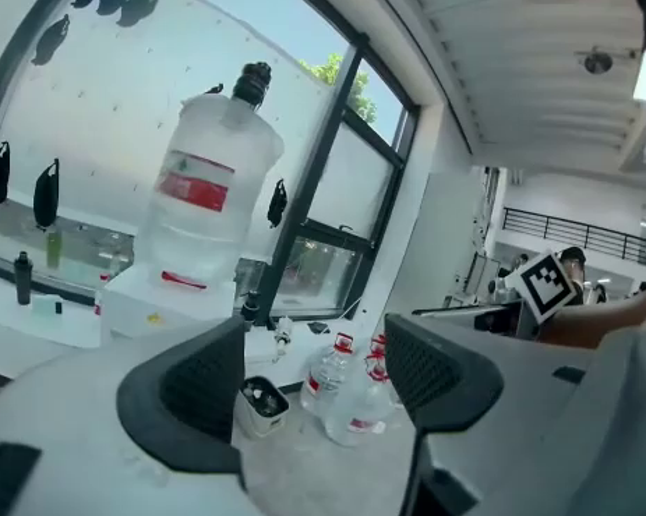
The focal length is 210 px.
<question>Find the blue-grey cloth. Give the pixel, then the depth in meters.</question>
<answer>Blue-grey cloth not visible</answer>
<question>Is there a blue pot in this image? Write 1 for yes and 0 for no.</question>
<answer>0</answer>
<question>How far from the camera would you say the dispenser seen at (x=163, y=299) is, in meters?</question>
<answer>0.40 metres</answer>
